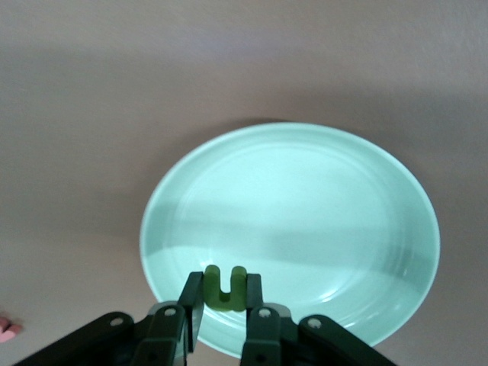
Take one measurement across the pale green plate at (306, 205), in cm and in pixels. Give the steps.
Real span ≈ 18.5 cm
Edges: (152, 194), (438, 254)
Span in the image = √((438 - 152)² + (254 - 194)²) = 292 px
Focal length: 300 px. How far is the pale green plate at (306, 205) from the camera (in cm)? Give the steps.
Depth = focal length · real span / span in the image = 300 · 18.5 / 292 = 19.0 cm
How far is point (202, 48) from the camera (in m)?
0.174
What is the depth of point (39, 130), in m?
0.203
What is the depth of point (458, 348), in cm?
25.0
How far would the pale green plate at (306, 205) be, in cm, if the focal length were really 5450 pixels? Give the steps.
Depth = focal length · real span / span in the image = 5450 · 18.5 / 292 = 345.3 cm
